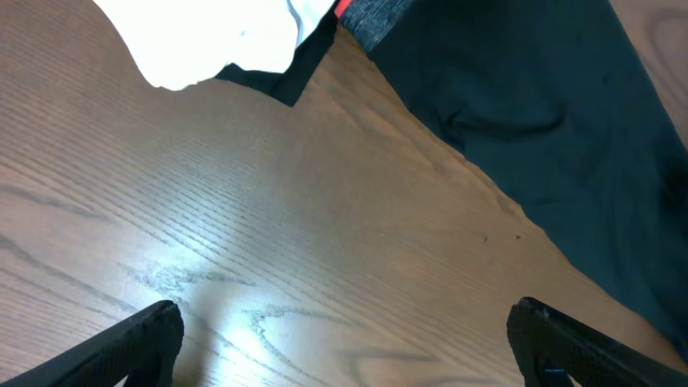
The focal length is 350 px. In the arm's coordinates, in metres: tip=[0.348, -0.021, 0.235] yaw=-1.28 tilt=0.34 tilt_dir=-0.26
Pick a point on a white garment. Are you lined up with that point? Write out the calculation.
White garment: at (187, 37)
Where the gripper would land: (299, 186)
Error right in the picture ≈ -0.081 m
Error up in the picture ≈ 0.118 m
Picture right, in the arm's axes = (cos(yaw), sin(yaw)) = (cos(-1.28), sin(-1.28)) = (0.287, -0.958)
Picture up, in the arm's axes = (-sin(yaw), cos(yaw)) = (0.958, 0.287)
Move = error right * picture right + error up * picture up = -0.081 * (0.287, -0.958) + 0.118 * (0.958, 0.287) = (0.090, 0.111) m
New position = tip + move = (0.348, -0.021) + (0.090, 0.111) = (0.438, 0.090) m
Distance to move = sqrt(0.090^2 + 0.111^2) = 0.143 m
Lined up (within 0.02 m)? 0.143 >= 0.02, so no
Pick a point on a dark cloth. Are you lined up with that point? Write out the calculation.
Dark cloth: at (517, 74)
Where the gripper would land: (299, 186)
Error right in the picture ≈ 0.216 m
Error up in the picture ≈ 0.111 m
Picture right, in the arm's axes = (cos(yaw), sin(yaw)) = (cos(-1.28), sin(-1.28)) = (0.287, -0.958)
Picture up, in the arm's axes = (-sin(yaw), cos(yaw)) = (0.958, 0.287)
Move = error right * picture right + error up * picture up = 0.216 * (0.287, -0.958) + 0.111 * (0.958, 0.287) = (0.168, -0.175) m
New position = tip + move = (0.348, -0.021) + (0.168, -0.175) = (0.516, -0.196) m
Distance to move = sqrt(0.168^2 + (-0.175)^2) = 0.243 m
Lined up (within 0.02 m)? 0.243 >= 0.02, so no
